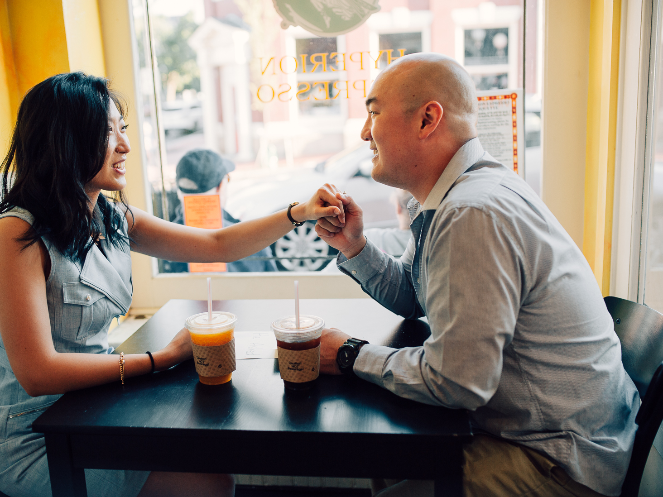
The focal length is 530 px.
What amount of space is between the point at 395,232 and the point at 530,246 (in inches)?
55.8

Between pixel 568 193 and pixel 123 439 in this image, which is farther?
pixel 568 193

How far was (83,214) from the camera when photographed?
1369 mm

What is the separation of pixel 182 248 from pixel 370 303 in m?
0.67

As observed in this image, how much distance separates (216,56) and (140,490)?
1.91 meters

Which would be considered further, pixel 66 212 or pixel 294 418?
pixel 66 212

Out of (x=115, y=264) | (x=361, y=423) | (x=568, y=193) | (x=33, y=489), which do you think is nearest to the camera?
(x=361, y=423)

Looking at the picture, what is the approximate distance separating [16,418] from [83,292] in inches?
13.3

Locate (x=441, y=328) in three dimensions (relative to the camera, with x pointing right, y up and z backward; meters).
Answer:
(0.22, -0.16, -1.06)

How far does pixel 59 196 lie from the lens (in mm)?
1332

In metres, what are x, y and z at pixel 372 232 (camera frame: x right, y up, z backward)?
(0.20, 0.08, -2.53)

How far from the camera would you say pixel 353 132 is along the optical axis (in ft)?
8.15

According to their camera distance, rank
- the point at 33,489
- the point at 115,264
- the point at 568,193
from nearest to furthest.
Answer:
the point at 33,489
the point at 115,264
the point at 568,193

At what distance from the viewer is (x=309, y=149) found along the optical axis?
252cm

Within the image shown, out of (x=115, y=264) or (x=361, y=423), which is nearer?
(x=361, y=423)

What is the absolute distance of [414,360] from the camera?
3.62 ft

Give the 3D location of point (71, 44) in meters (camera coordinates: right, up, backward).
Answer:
(-1.10, 0.86, -2.19)

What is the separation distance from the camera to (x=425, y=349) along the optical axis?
1108 mm

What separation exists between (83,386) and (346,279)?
149cm

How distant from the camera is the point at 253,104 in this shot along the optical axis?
2502 millimetres

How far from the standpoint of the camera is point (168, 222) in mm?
1792

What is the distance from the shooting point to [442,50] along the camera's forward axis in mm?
2365

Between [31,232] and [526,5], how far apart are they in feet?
7.06
